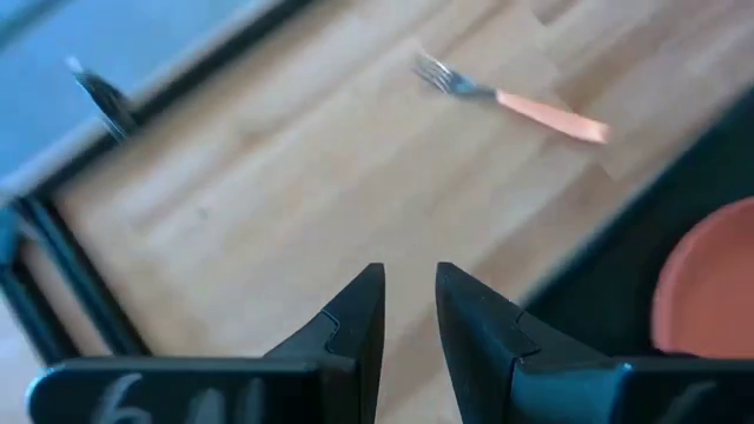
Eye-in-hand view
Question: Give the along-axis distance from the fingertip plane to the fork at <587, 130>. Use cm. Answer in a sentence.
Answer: Measured along the approach axis, the fingertips are short of the fork at <587, 130> by 28.1 cm.

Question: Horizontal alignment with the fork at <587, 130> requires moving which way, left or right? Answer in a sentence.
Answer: Horizontally, the fork at <587, 130> is offset from the gripper to the right.

